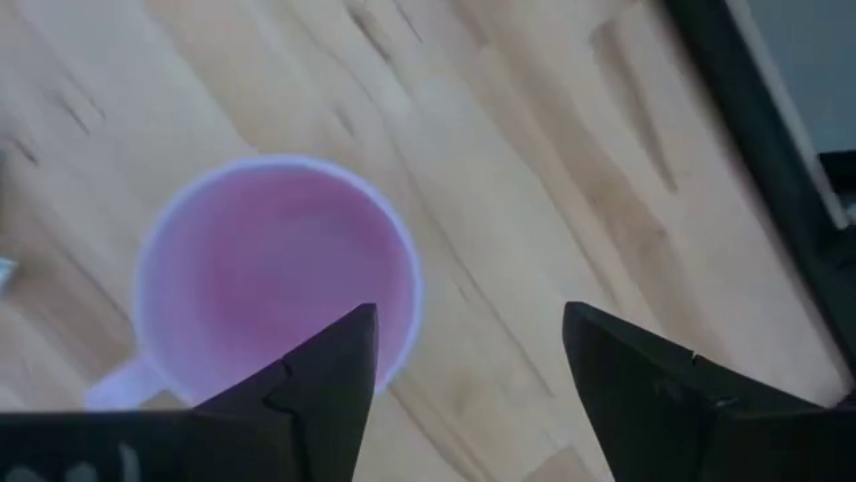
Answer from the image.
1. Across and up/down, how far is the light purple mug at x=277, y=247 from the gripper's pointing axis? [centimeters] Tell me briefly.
You'd move 8.7 cm left and 2.2 cm down.
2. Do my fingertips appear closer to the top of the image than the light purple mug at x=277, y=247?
No.
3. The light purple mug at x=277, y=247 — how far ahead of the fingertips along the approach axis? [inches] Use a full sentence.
The light purple mug at x=277, y=247 lies ahead of the gripper tips, along the gripper axis, by 4.2 in.
